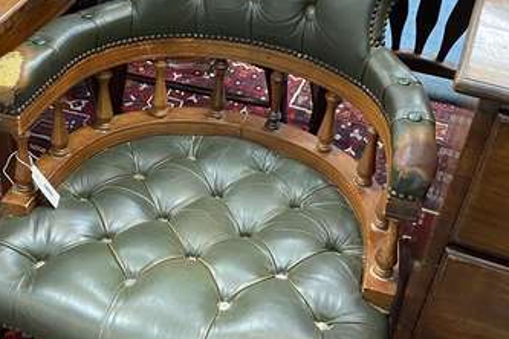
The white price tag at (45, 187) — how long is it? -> About 0.06 metres.
